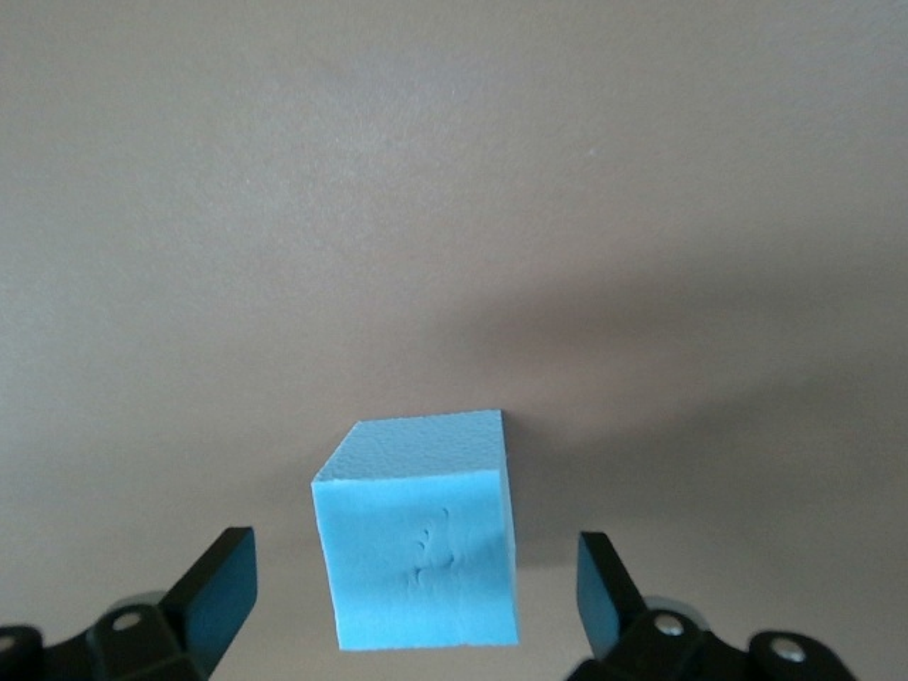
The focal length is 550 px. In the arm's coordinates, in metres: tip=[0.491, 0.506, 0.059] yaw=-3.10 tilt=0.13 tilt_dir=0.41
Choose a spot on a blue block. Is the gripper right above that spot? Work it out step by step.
Blue block: pixel (412, 495)
Where the gripper would land: (422, 538)
Error right in the picture ≈ -0.003 m
Error up in the picture ≈ 0.013 m
Picture right, in the arm's axes = (cos(yaw), sin(yaw)) = (cos(-3.10), sin(-3.10)) = (-0.999, -0.042)
Picture up, in the arm's axes = (-sin(yaw), cos(yaw)) = (0.042, -0.999)
Move = error right × picture right + error up × picture up = -0.003 × (-0.999, -0.042) + 0.013 × (0.042, -0.999) = (0.004, -0.013) m
Goal = tip + move = (0.491, 0.506) + (0.004, -0.013) = (0.495, 0.493) m
Length of the move = √(0.004² + (-0.013)²) = 0.014 m
Lined up (within 0.02 m)? 0.014 < 0.02, so yes
